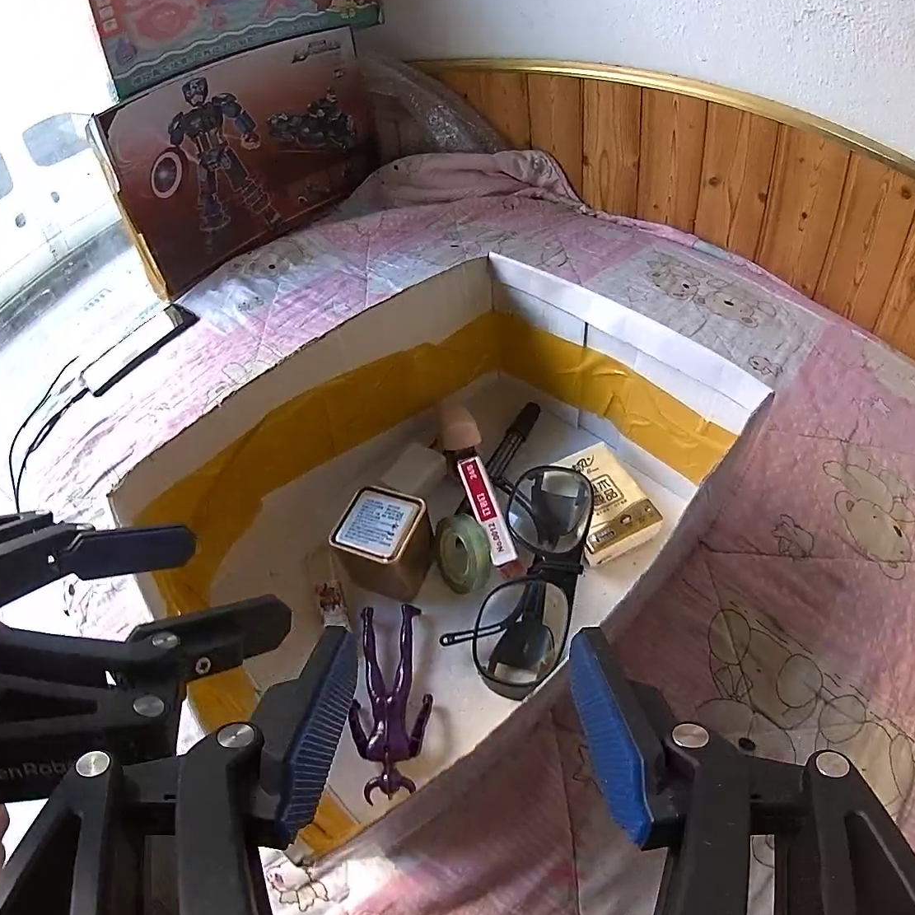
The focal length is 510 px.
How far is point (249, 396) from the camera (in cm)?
27.2
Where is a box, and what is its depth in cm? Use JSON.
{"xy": [221, 158], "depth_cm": 55.2}
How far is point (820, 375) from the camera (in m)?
0.405
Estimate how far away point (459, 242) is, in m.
0.599
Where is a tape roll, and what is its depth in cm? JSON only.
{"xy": [464, 563], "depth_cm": 29.8}
